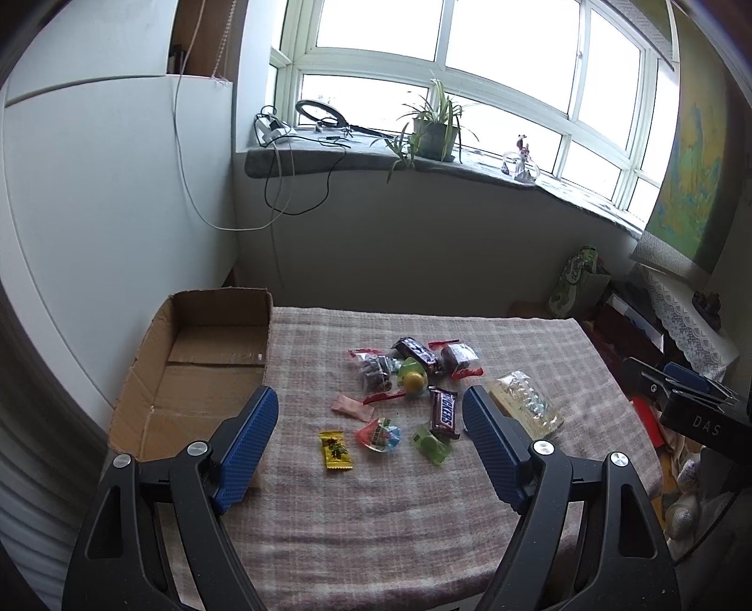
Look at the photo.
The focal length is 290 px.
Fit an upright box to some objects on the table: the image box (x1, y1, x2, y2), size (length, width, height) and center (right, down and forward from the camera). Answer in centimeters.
1. green wrapped candy: [413, 426, 451, 465], [4.4, 1.8, 1.6], [6.0, 15.6, 29.2] cm
2. clear plastic snack package: [355, 418, 401, 453], [4.1, 3.7, 1.6], [0.3, 14.4, 29.5] cm
3. brown Snickers bar: [429, 386, 460, 439], [6.7, 3.4, 1.8], [8.3, 13.1, 32.8] cm
4. clear plastic snack package: [348, 348, 406, 405], [7.1, 6.5, 2.9], [0.7, 8.6, 36.2] cm
5. red clear snack packet: [428, 340, 484, 381], [7.4, 4.6, 3.4], [11.3, 7.5, 39.4] cm

